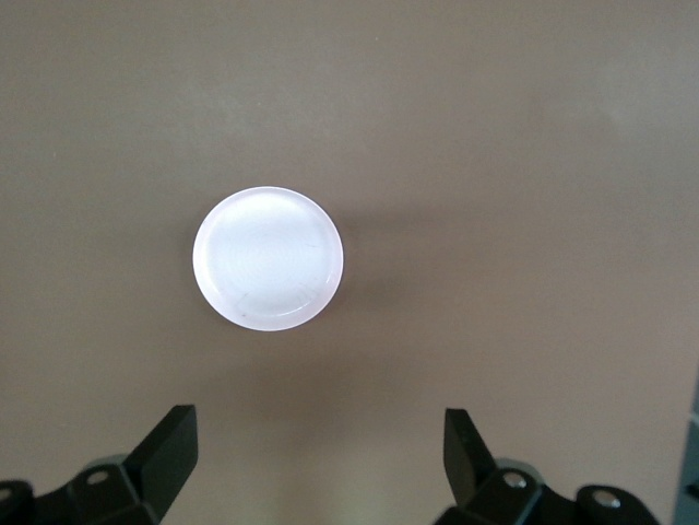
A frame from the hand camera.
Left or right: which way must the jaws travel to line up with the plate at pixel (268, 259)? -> Left
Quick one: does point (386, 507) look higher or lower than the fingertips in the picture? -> Lower
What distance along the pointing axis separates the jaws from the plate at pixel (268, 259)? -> ~0.386 meters
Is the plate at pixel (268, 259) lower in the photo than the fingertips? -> No
